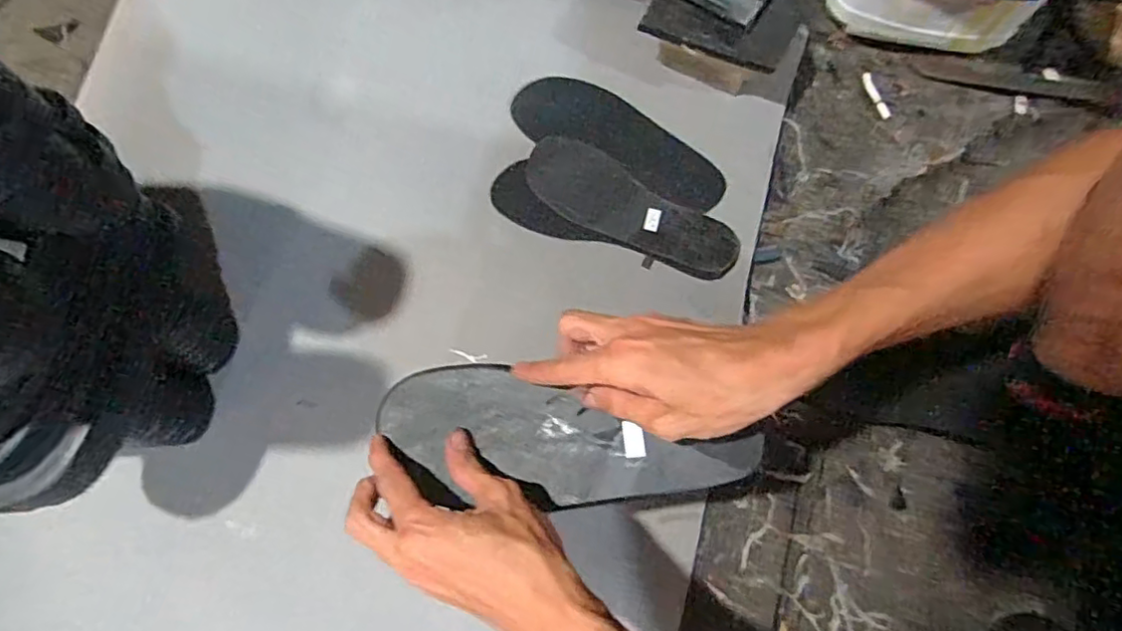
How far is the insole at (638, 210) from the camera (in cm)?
62.4
